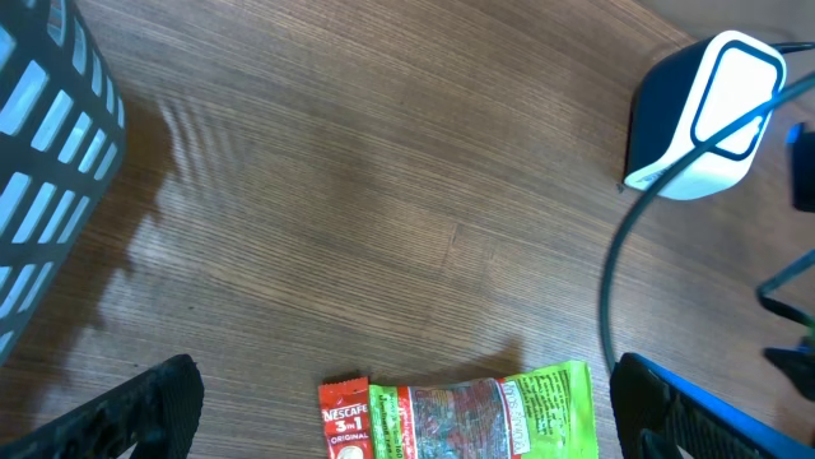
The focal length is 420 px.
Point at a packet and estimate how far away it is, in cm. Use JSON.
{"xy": [518, 416], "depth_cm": 28.6}
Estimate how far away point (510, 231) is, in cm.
34.5
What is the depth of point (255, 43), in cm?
29.8
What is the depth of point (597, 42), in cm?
39.5
